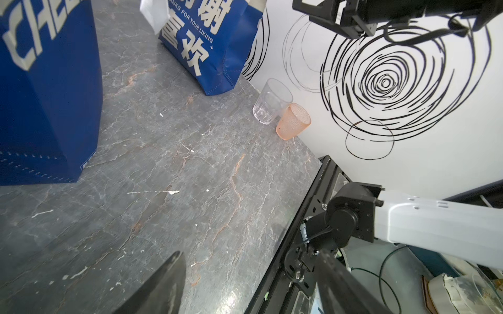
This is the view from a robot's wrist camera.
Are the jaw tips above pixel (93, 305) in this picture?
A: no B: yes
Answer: B: yes
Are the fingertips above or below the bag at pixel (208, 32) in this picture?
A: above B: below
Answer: B: below
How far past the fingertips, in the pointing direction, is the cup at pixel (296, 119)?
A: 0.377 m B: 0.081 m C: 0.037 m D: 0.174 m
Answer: A: 0.377 m
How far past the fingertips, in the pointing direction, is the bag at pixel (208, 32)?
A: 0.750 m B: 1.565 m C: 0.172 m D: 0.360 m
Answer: D: 0.360 m
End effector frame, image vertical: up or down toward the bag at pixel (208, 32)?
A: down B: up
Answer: B: up
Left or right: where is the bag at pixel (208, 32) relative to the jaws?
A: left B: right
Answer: A: left
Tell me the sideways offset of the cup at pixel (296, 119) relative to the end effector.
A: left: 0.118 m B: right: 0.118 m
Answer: B: right: 0.118 m
